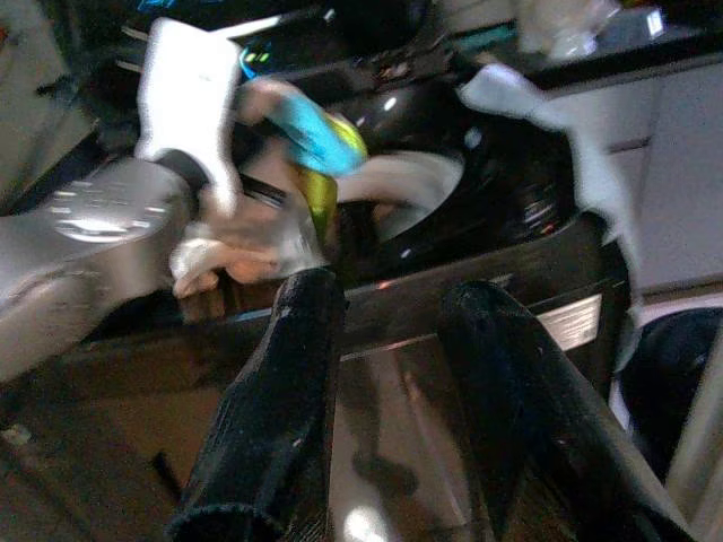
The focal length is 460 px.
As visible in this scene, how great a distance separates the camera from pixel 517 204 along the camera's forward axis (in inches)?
15.22

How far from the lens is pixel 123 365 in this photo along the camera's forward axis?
356mm

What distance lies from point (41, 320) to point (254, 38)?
494 millimetres

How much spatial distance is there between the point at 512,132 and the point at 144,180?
1.115 feet

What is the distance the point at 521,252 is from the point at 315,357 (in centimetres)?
28.4

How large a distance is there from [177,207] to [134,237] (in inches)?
1.37

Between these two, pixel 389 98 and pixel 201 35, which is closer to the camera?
pixel 201 35

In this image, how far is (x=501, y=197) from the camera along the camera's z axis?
0.42 metres

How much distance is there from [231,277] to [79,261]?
0.17 m

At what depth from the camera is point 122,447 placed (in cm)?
40.8

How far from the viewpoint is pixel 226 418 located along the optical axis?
6.1 centimetres

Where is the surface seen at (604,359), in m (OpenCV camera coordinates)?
(0.202, 0.078, 0.376)

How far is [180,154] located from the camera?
27.1 centimetres

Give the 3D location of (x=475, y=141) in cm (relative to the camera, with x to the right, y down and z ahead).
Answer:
(13.0, -14.1, 52.1)

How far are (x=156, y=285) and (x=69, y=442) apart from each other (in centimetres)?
27.8

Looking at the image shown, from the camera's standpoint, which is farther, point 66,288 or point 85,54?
point 85,54

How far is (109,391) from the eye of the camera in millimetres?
370

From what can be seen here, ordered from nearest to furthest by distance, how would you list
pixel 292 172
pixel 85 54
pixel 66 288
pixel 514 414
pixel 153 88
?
pixel 514 414
pixel 66 288
pixel 153 88
pixel 292 172
pixel 85 54

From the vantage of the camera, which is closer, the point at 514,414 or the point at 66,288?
the point at 514,414

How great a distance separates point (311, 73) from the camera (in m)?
0.60

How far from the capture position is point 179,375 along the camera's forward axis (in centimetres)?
36.0

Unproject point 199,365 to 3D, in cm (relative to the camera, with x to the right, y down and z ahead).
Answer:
(-12.5, 7.8, 35.4)

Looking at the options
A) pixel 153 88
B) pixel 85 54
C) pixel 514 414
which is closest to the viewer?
pixel 514 414
